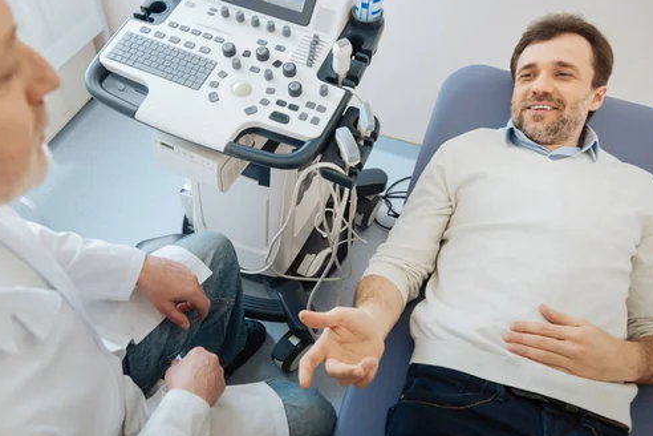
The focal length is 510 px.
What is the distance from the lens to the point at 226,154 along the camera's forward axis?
115cm

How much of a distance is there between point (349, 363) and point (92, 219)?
1409 mm

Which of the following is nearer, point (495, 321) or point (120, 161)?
point (495, 321)

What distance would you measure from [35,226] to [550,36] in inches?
51.1

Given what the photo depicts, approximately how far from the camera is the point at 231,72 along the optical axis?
123 cm

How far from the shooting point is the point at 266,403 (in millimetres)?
1106

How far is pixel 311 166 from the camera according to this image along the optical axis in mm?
1186

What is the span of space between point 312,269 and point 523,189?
0.77m

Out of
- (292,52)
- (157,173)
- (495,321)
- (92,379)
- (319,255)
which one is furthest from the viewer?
(157,173)

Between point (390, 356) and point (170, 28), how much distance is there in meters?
0.98

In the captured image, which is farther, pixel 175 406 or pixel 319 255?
pixel 319 255

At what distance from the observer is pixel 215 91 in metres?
1.19

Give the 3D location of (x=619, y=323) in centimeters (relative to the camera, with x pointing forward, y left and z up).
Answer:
(112, -62, -23)

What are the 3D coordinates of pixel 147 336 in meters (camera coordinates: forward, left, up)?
(1.11, 0.39, -0.26)

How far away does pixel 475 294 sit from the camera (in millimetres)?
1115

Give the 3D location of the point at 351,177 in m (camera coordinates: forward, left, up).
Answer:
(1.15, -0.05, 0.09)

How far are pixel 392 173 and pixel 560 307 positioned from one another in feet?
4.01

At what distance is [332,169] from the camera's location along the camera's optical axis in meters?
1.15

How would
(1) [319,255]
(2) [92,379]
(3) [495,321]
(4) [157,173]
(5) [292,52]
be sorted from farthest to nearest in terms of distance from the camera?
(4) [157,173]
(1) [319,255]
(5) [292,52]
(3) [495,321]
(2) [92,379]

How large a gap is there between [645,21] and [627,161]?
61 cm

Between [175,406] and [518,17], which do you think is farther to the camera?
[518,17]

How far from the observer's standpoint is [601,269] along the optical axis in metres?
1.12

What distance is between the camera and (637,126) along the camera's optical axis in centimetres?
141
